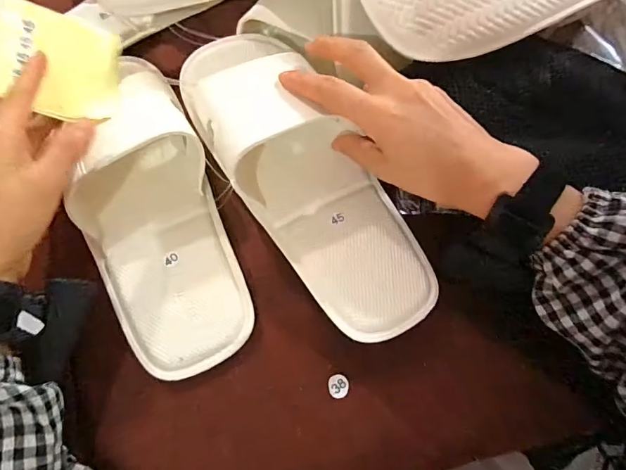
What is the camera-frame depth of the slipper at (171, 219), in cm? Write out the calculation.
Opposite edges: (120, 58), (251, 335)
Physical span parallel to the image plane ≈ 23.2 cm
Span in pixels = √((251 − 120)² + (335 − 58)²) = 306 px
Focal length ≈ 440 px
Depth = focal length × physical span ÷ span in pixels = 440 × 23.2 ÷ 306 = 33.4 cm
